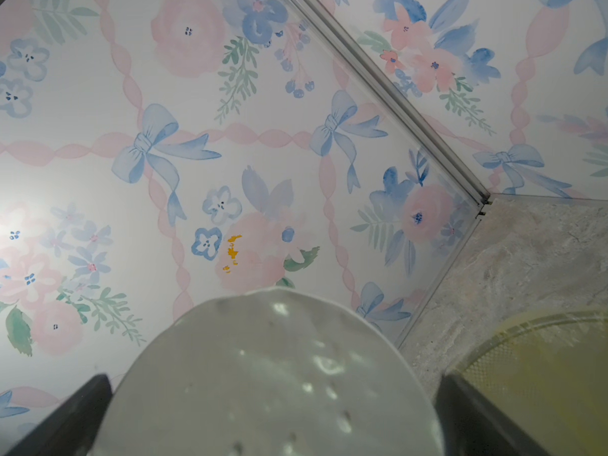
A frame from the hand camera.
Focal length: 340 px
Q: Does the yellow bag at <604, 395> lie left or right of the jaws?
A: right
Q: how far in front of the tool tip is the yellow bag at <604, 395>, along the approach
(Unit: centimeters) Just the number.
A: 10.6
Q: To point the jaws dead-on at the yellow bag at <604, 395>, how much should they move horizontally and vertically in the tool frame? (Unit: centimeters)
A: 24.1 right, then 14.8 down
